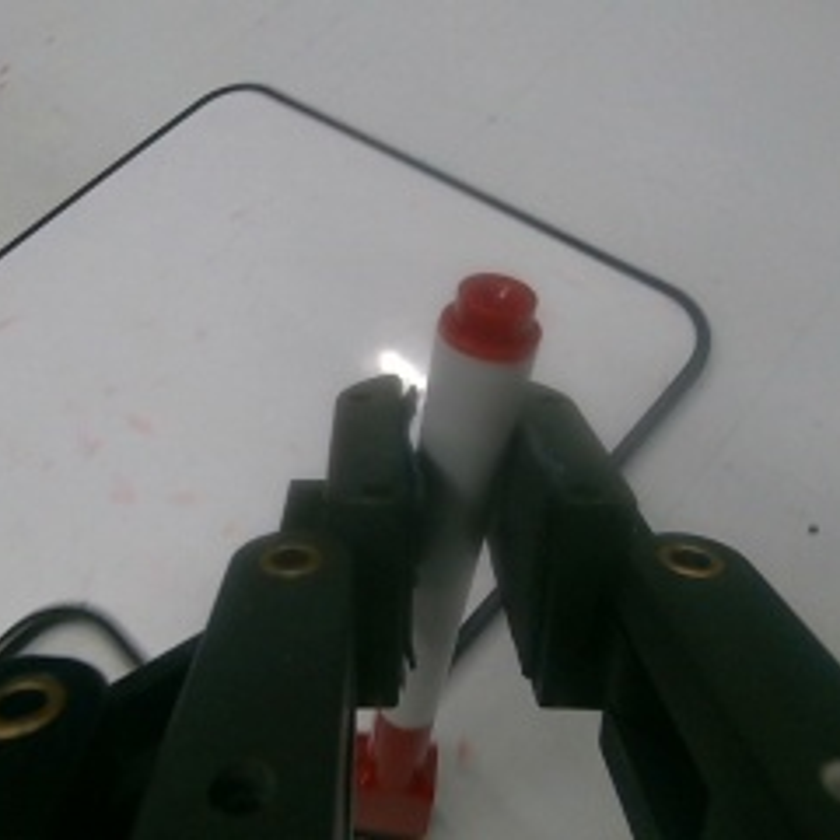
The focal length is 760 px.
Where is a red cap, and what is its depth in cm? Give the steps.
Pixel: (488, 323)
Opposite edges: (442, 318), (533, 318)
Size in the image = 533 − 442 = 91 px
Physical size ≈ 1.0 cm
Distance from the camera = focal length × physical size / size in the image = 760 × 1.0 / 91 = 8.4 cm
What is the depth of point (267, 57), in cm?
29.5
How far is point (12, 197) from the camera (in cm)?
27.7
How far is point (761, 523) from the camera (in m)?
0.170
